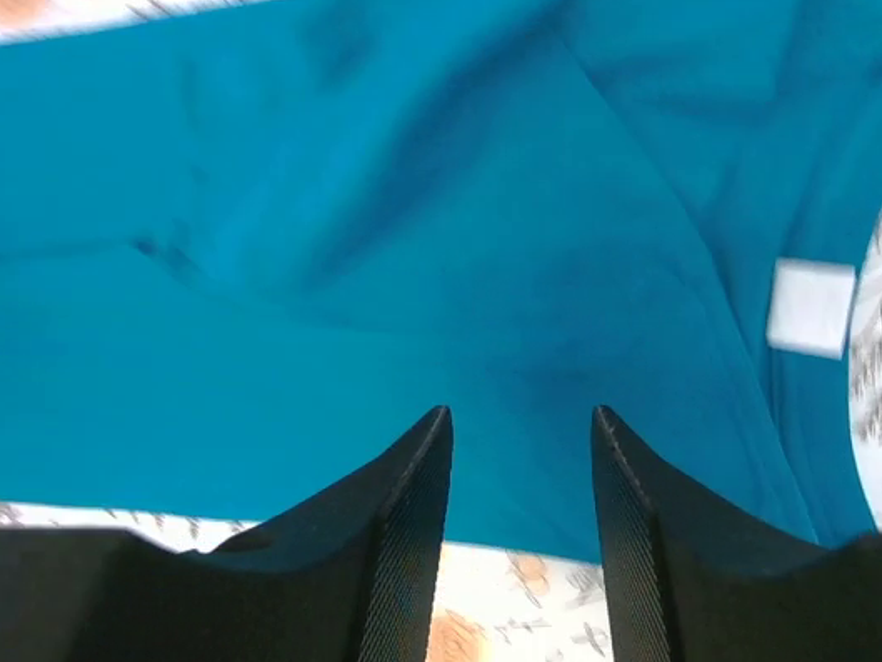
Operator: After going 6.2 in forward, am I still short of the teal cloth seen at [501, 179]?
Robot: Nope
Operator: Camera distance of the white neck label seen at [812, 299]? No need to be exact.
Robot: Approximately 8 in
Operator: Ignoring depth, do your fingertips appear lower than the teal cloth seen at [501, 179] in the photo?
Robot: Yep
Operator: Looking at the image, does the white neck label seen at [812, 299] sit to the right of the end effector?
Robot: Yep
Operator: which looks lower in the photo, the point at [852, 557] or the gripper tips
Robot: The point at [852, 557]
